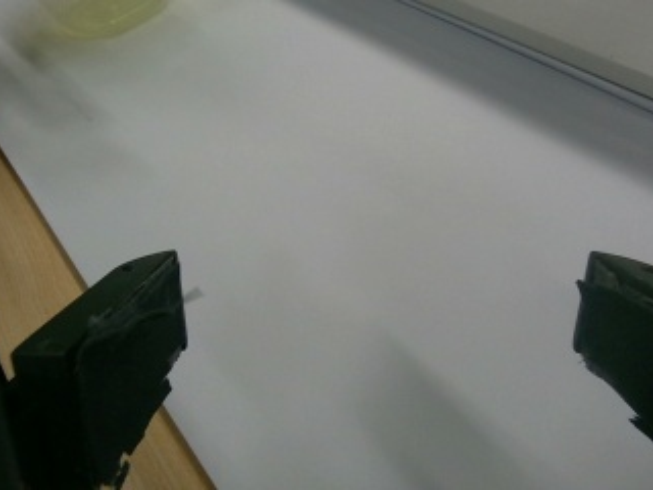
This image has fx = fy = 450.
For the surface at (564, 248) versus the surface at (360, 178), closer to the camera is the surface at (564, 248).
The surface at (3, 276) has a depth from the camera of 21 cm.
The distance from the camera to the surface at (407, 452) comes out to 14 cm.
Between the surface at (598, 217) and the surface at (274, 119), the one that comes first in depth is the surface at (598, 217).
In this image, the depth of the surface at (131, 131) is roughly 24 cm.
